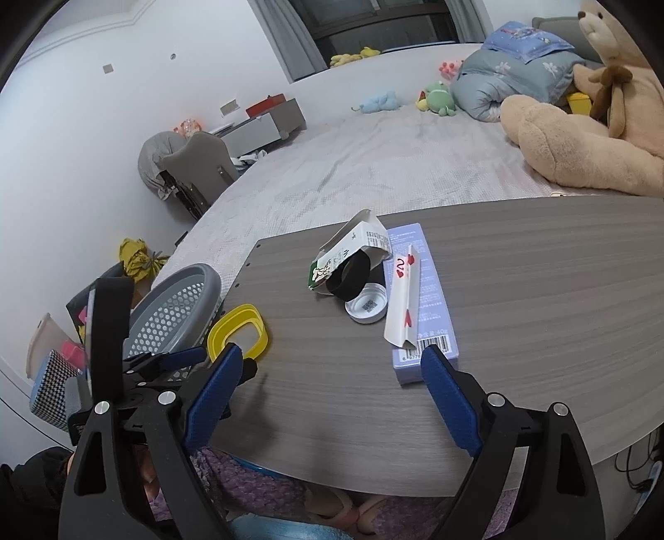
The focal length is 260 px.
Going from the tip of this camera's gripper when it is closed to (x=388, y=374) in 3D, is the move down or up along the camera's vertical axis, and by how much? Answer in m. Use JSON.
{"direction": "down", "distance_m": 0.037}

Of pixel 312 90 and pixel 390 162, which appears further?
pixel 312 90

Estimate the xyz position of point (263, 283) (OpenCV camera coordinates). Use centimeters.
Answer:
(-8.9, 0.8, 32.1)

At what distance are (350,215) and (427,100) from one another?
1.00 m

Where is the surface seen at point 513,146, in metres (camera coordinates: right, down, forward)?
(0.556, -0.404, 0.558)

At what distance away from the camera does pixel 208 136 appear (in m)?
1.08

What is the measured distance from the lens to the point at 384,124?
1.05 m

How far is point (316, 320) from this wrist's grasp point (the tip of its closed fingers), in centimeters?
11.9

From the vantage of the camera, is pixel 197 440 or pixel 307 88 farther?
pixel 307 88

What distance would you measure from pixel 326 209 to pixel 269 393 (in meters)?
0.48

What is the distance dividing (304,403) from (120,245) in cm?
170.7

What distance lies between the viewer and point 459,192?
0.48 m

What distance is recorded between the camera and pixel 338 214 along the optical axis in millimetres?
574

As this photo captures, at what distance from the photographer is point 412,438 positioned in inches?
5.55

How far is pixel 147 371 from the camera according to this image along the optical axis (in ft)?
0.57

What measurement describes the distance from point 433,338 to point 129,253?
5.554 feet

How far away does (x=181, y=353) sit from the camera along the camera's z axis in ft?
0.73

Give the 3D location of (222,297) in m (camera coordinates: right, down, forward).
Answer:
(-0.153, 0.027, 0.330)

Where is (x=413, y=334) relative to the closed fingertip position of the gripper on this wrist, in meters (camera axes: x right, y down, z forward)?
(0.051, 0.000, 0.027)

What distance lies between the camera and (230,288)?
34.2 centimetres

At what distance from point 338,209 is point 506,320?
1.581 ft

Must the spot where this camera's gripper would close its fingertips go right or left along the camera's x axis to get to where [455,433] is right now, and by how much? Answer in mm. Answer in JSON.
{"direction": "right", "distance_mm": 44}

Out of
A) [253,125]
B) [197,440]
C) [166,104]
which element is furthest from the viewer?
[166,104]

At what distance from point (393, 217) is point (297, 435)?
0.898 ft

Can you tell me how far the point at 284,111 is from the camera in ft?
4.33

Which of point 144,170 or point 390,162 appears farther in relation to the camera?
point 144,170

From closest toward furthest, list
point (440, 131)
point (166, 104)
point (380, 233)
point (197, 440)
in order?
point (197, 440) → point (380, 233) → point (440, 131) → point (166, 104)
